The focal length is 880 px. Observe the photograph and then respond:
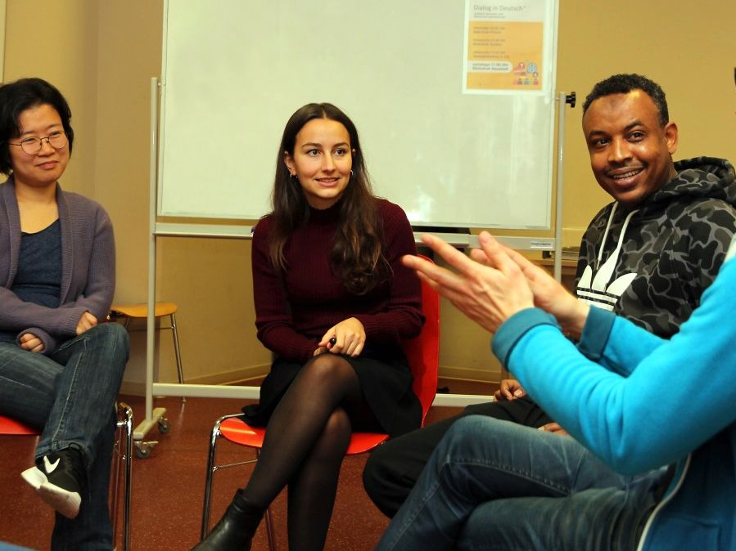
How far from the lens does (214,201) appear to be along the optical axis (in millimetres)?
3493

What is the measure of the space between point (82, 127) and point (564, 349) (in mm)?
4096

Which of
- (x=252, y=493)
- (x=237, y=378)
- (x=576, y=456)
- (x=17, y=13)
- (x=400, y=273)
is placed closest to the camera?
(x=576, y=456)

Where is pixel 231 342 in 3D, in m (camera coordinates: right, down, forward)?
(-0.78, 0.38, 5.04)

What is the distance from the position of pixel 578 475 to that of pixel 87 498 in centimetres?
117

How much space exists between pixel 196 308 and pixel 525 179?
219 cm

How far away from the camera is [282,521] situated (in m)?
2.76

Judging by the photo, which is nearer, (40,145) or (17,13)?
(40,145)

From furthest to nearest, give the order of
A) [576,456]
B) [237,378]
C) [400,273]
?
1. [237,378]
2. [400,273]
3. [576,456]

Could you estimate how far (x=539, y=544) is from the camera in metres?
1.19

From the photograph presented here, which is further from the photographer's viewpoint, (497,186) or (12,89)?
(497,186)

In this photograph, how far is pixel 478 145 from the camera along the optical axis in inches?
134

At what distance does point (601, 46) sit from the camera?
5.08 metres

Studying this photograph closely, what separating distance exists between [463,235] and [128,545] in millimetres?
1805

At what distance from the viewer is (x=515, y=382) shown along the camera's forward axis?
2.06 m

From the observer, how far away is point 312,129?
2.39m

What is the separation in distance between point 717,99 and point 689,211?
3.53 metres

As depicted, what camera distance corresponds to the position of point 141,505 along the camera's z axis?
284 centimetres

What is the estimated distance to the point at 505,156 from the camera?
341 centimetres

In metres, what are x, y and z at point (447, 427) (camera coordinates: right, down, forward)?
(0.17, 0.32, 1.87)

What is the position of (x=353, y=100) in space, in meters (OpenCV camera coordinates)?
(-0.06, -0.69, 3.45)

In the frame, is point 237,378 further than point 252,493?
Yes

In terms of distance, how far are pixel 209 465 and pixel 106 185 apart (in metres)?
3.05
